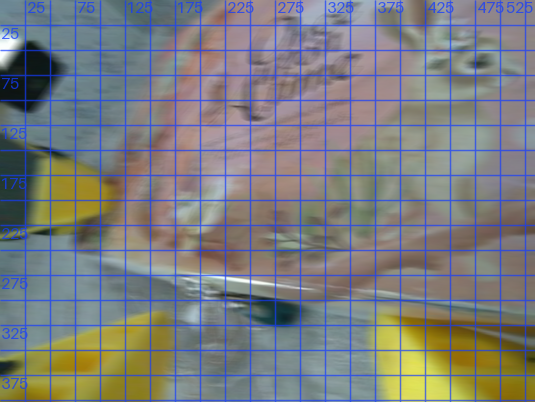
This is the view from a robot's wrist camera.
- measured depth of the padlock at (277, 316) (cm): 16.3
